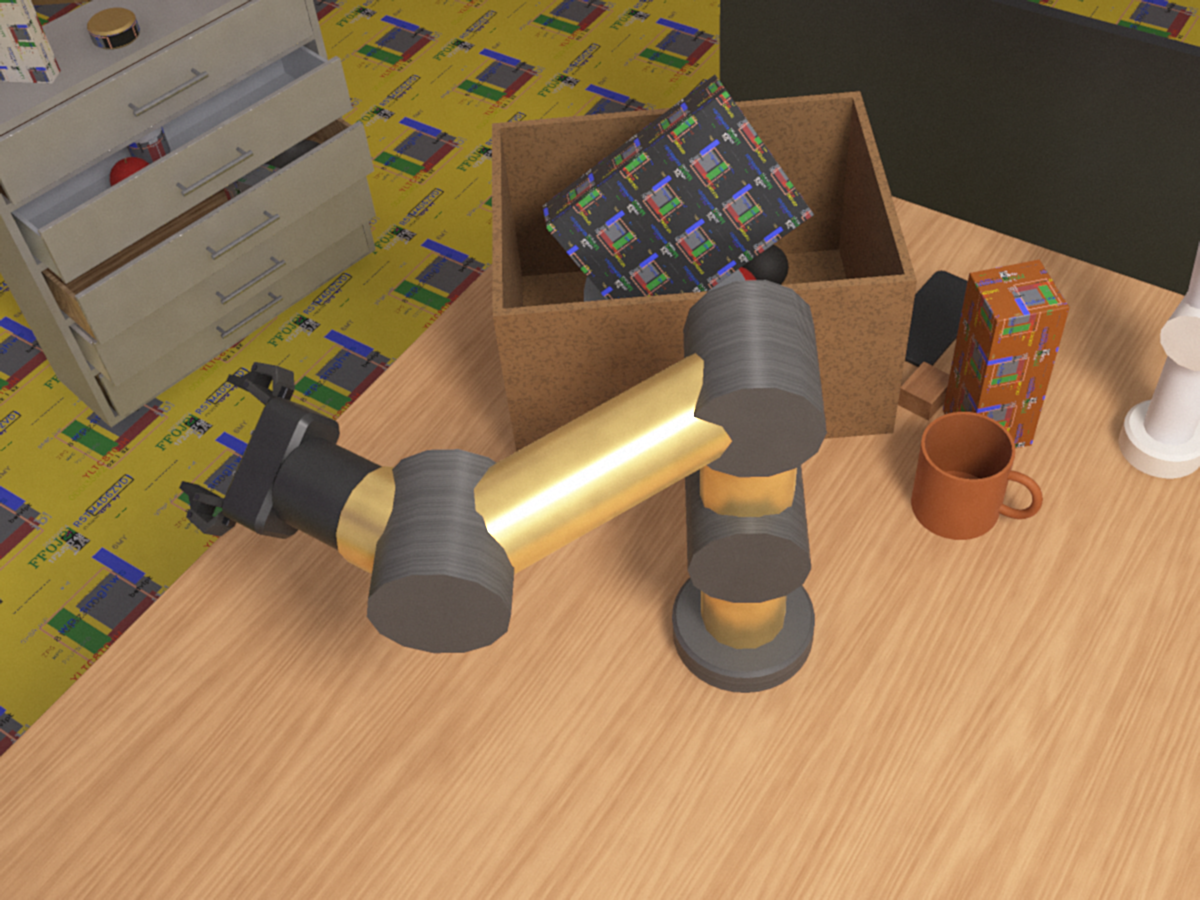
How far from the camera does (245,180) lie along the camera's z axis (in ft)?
8.80

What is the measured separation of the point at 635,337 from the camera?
4.306 ft

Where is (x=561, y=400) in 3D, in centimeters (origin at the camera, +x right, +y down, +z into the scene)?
(-3.9, -5.0, 137.5)

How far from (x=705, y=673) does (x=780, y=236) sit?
0.43m

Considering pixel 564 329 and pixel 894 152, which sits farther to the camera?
pixel 894 152

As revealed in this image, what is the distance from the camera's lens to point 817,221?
159.3cm

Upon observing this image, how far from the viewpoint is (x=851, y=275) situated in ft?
5.12

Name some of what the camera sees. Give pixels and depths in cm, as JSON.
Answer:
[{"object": "phone", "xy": [935, 318], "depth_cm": 153.6}, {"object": "box", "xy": [677, 202], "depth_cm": 130.7}]

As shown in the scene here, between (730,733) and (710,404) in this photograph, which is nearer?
(710,404)

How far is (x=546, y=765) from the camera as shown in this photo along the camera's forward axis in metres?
1.22

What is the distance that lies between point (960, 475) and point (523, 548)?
608 mm

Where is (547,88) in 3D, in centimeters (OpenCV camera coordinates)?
(-13.3, -91.4, 343.5)

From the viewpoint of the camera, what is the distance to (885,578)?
1.32 meters

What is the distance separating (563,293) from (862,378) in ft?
1.33

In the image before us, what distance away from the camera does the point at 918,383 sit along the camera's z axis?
57.07 inches

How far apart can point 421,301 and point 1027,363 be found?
1845 mm

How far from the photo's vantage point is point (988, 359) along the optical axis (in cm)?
130.0

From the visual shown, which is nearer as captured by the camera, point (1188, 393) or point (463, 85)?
point (1188, 393)
